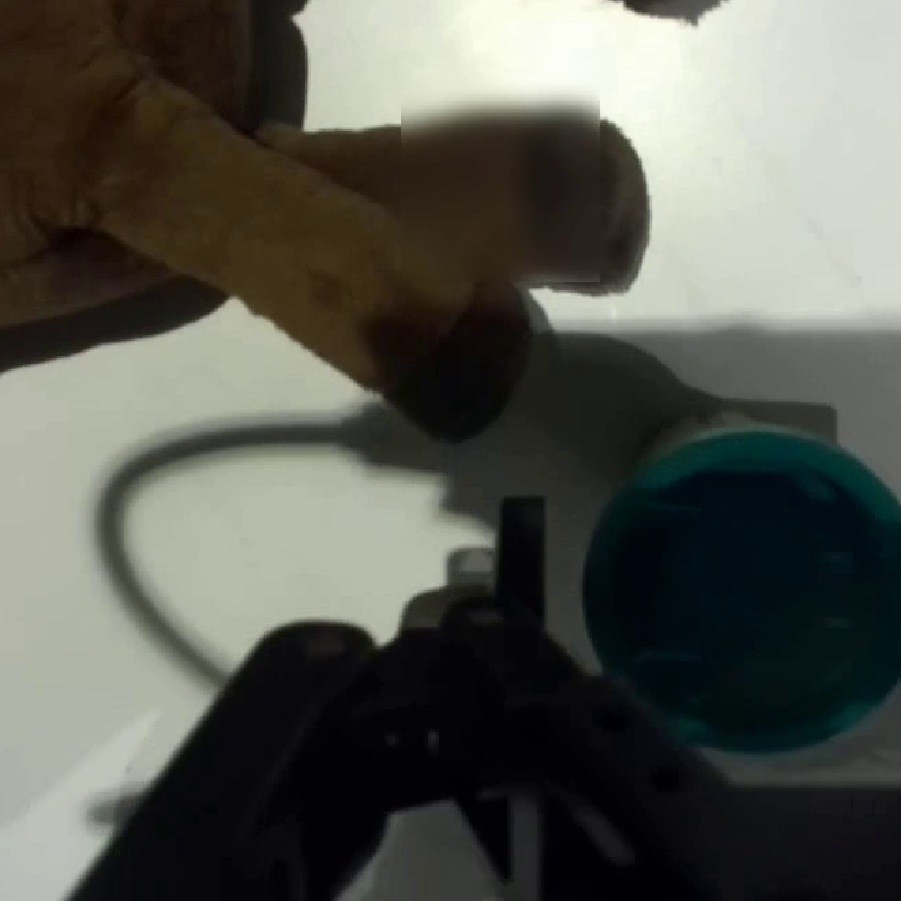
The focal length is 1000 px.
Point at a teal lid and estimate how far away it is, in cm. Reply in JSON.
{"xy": [750, 564], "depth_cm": 15.0}
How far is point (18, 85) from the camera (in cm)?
13.9
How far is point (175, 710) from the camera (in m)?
0.225
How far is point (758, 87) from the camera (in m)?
0.185
